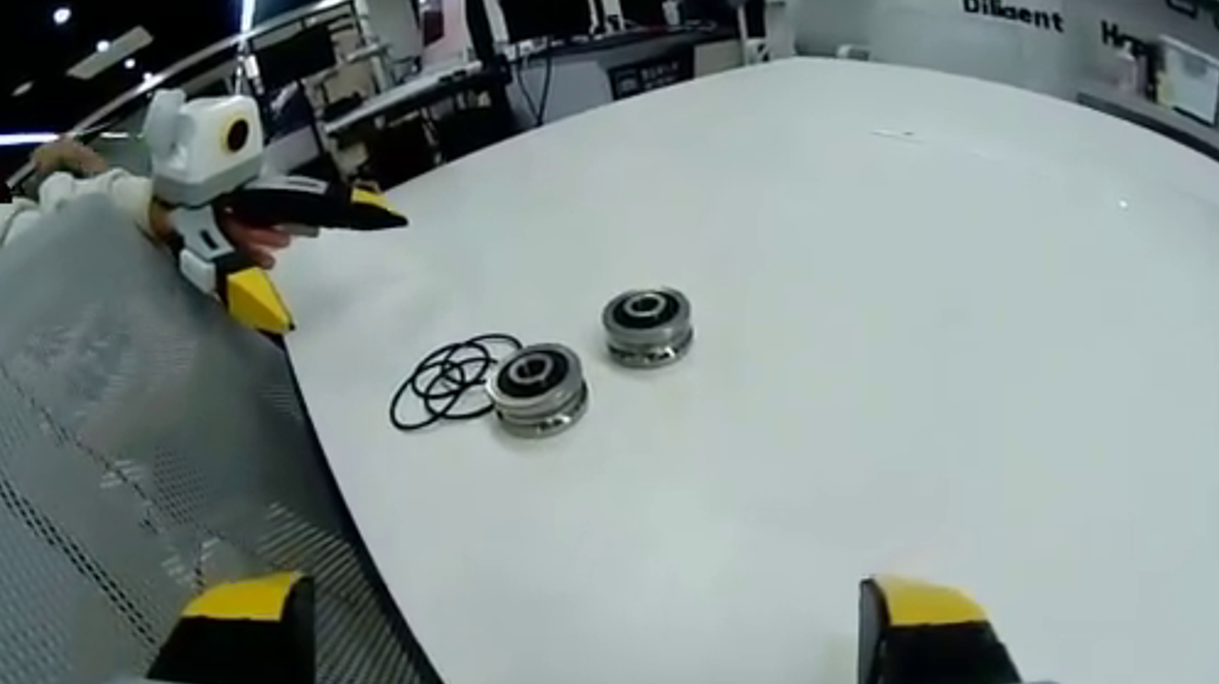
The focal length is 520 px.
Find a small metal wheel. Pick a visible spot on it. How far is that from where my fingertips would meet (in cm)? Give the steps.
Where the fingertips would meet: pixel (586, 581), depth ≈ 12.5 cm
Small metal wheel: pixel (535, 388), depth ≈ 20.8 cm
Forward = object depth − fingertip depth = 20.8 − 12.5 = 8.3 cm
Right of the fingertips ≈ -1.8 cm
Down from the fingertips ≈ -4.4 cm
Straight-line distance = √(forward² + right² + down²) = √(8.3² + (-1.8)² + (-4.4)²) = 9.6 cm
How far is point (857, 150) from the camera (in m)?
0.417
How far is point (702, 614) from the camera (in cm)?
13.5
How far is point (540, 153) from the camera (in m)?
0.596
